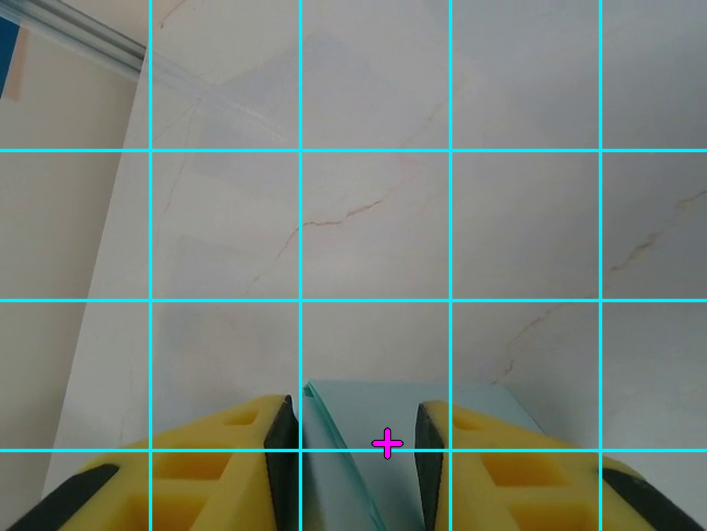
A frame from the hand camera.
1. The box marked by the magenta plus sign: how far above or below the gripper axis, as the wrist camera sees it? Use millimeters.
10 mm down
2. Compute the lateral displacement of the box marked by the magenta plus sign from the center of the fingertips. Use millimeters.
7 mm right
